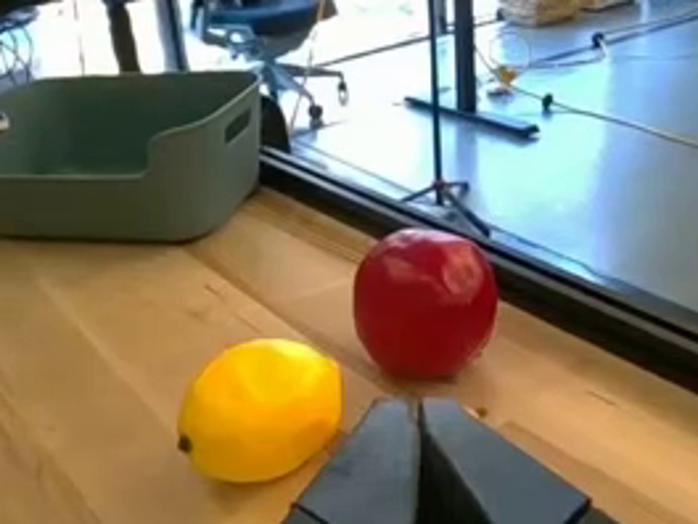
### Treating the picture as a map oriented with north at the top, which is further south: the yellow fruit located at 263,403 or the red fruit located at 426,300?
The yellow fruit.

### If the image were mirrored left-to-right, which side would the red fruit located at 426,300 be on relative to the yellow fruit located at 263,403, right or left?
Left.

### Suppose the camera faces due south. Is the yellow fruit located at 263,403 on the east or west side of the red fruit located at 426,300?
East.

